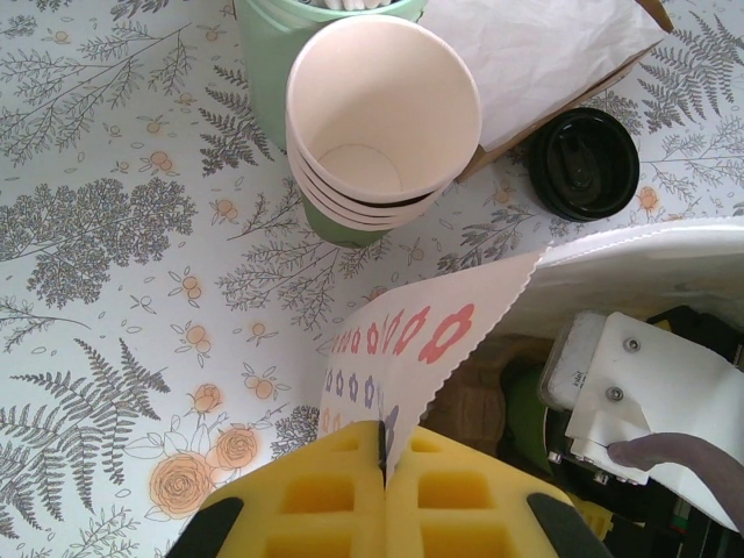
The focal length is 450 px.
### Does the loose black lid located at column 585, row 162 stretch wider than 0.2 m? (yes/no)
no

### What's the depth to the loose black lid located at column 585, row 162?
37.5 cm

